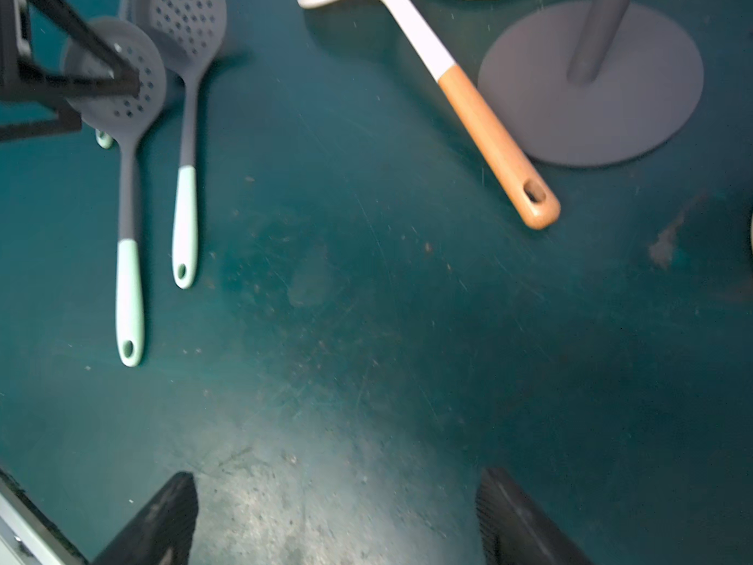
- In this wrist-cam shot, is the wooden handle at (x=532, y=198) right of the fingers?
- Yes.
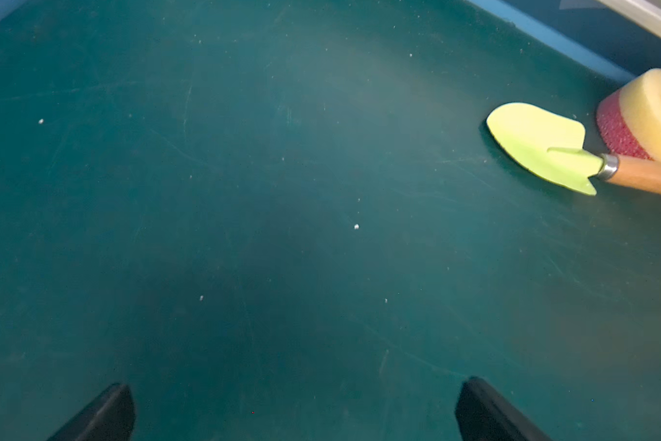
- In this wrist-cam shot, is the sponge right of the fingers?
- Yes.
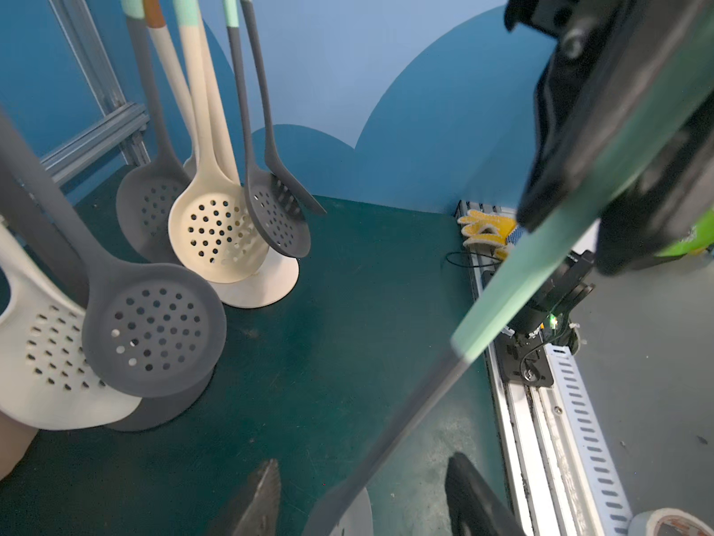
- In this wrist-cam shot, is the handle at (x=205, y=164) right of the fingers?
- No.
